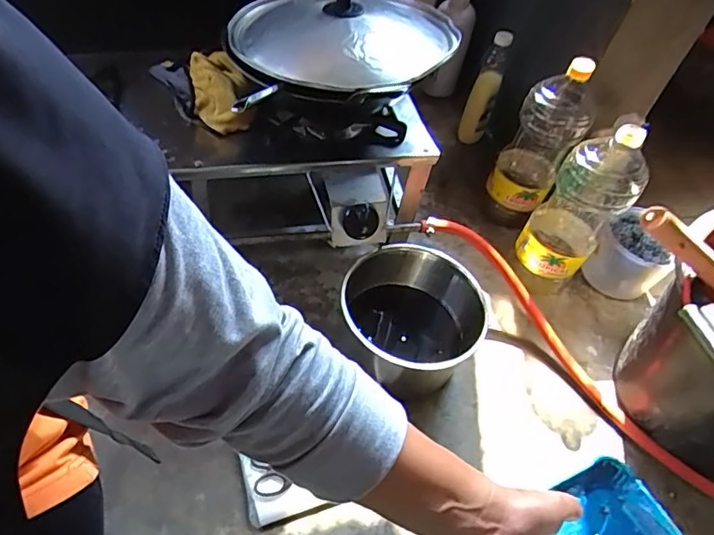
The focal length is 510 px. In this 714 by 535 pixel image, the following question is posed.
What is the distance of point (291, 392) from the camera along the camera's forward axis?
12.33 inches

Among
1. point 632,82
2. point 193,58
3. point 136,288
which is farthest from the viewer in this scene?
point 632,82

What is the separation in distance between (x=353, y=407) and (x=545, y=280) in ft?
2.101

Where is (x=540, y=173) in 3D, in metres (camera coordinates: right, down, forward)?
(0.301, -0.156, 0.880)

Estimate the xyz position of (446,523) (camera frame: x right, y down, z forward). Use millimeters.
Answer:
(61, 178, 361)

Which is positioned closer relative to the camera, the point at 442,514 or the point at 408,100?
the point at 442,514

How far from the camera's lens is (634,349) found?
754 millimetres

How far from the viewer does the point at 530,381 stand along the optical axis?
2.566 ft

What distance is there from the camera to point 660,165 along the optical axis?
4.380ft

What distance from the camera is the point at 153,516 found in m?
0.588

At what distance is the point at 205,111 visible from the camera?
737mm

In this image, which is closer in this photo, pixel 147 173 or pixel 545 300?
pixel 147 173

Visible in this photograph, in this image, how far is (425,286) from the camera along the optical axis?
0.800 metres

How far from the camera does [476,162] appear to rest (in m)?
1.032

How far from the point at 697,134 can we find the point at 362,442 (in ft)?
4.237

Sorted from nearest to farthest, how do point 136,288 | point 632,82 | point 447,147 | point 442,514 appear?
point 136,288
point 442,514
point 632,82
point 447,147

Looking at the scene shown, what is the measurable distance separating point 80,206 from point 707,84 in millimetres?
1379

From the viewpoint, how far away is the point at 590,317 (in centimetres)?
87.3

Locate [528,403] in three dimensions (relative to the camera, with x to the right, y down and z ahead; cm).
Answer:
(24.5, 19.7, 76.4)

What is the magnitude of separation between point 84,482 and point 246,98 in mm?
400

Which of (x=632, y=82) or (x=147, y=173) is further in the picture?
(x=632, y=82)

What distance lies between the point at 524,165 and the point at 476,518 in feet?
2.207

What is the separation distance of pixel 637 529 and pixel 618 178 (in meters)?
0.431
